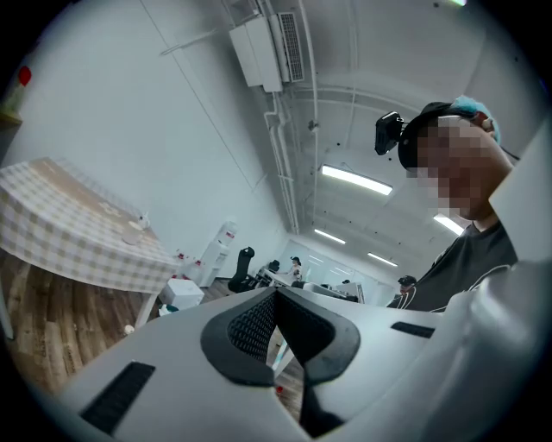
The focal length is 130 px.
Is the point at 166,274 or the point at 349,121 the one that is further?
the point at 349,121

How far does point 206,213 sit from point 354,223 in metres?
3.390

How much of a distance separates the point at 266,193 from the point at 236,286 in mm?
1797

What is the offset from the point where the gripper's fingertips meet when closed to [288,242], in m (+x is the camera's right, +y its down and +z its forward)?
(0.407, 0.642, 4.034)

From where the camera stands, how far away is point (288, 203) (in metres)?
2.859

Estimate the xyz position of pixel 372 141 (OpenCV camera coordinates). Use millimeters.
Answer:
(1331, -1098, 1392)

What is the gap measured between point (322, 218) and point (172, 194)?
11.891 ft

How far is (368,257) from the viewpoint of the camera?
3491mm

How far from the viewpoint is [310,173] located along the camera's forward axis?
2.594 meters

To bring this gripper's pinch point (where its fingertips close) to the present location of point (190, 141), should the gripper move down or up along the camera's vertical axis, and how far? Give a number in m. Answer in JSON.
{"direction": "up", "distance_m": 0.866}

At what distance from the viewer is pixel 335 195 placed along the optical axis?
9.037 feet

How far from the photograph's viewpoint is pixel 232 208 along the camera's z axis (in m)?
2.000

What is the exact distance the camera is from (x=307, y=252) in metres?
3.914

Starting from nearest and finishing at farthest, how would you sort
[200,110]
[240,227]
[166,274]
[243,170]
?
[166,274] → [200,110] → [243,170] → [240,227]

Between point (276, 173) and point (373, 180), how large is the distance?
1.791m

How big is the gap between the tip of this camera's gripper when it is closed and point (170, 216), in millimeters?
1607

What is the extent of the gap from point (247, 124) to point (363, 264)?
4.508m

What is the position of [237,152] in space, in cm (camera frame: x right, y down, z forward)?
(-52.7, -94.8, 165.2)

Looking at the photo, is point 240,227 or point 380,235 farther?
point 380,235

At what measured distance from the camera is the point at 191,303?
98.0 cm

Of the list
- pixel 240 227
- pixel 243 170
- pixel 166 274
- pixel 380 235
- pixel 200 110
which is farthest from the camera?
pixel 380 235

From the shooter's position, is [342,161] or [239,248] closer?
[342,161]

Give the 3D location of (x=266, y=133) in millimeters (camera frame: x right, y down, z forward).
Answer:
(-144, -1452, 1931)

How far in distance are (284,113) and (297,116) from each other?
0.377 meters

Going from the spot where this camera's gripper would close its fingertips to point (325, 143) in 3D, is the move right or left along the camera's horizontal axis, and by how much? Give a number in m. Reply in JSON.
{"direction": "right", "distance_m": 0.791}

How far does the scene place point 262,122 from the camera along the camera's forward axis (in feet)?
5.708

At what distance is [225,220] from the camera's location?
1.974m
